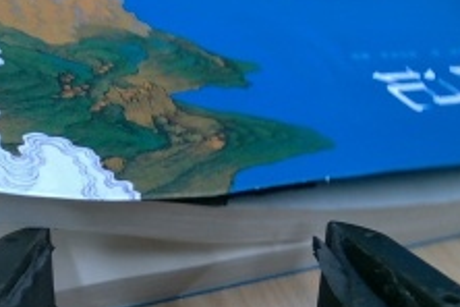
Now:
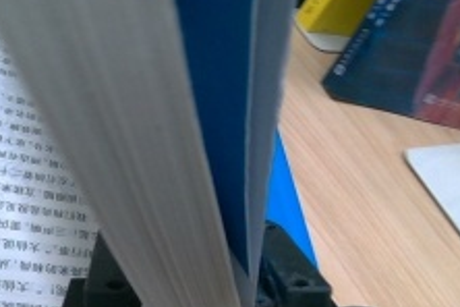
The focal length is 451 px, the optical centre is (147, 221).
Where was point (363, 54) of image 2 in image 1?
out of view
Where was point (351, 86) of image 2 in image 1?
out of view
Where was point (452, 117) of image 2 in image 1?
out of view
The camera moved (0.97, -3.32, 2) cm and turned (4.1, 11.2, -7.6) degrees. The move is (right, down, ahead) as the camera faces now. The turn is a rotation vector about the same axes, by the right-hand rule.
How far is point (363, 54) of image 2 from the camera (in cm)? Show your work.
Same point in image 1: out of view, so can't triangulate
Depth ≈ 24.9 cm
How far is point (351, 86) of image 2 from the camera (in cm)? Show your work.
Same point in image 1: out of view, so can't triangulate
Depth ≈ 26.2 cm
